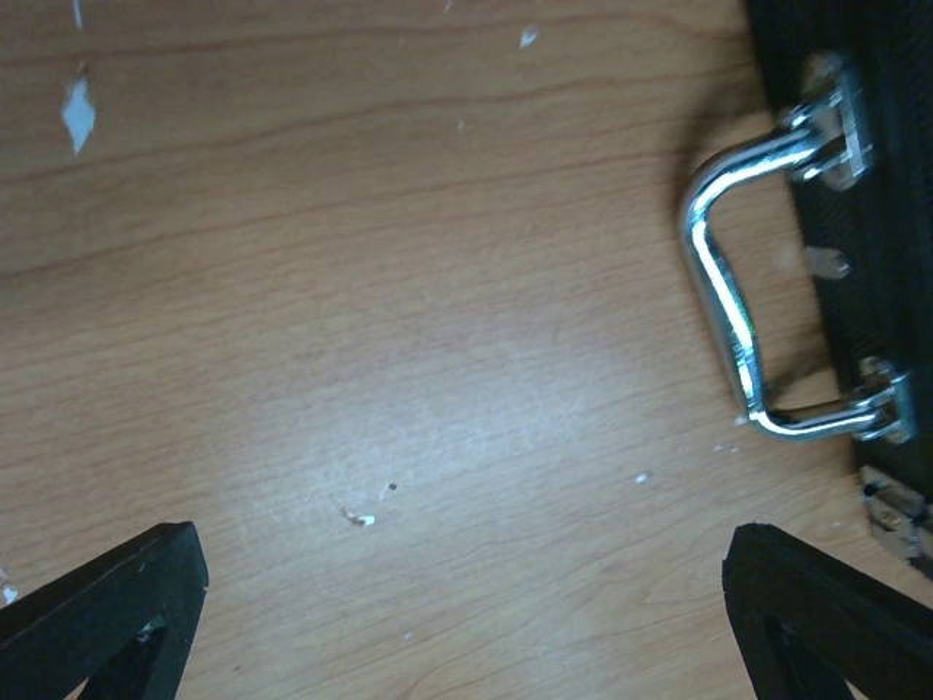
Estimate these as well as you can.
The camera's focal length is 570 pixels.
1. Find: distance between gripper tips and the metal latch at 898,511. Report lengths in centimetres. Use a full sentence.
The separation between the fingertips and the metal latch at 898,511 measures 20.0 centimeters.
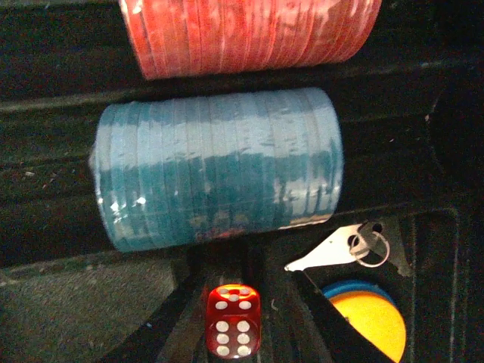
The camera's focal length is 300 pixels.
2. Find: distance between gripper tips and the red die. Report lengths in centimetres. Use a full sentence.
The separation between the fingertips and the red die measures 1.2 centimeters.
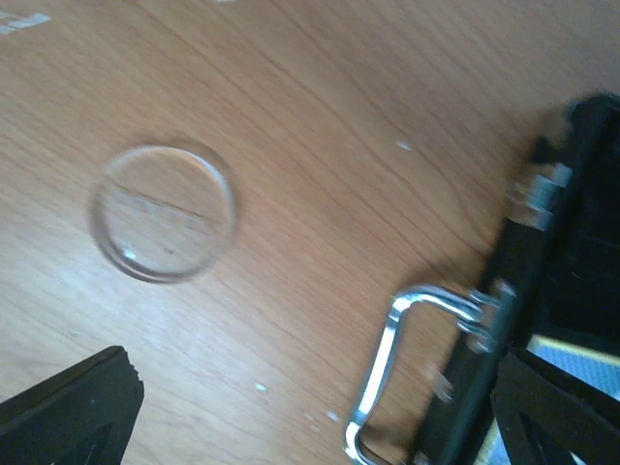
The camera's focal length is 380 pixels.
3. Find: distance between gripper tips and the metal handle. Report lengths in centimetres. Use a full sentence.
The separation between the fingertips and the metal handle measures 10.2 centimeters.
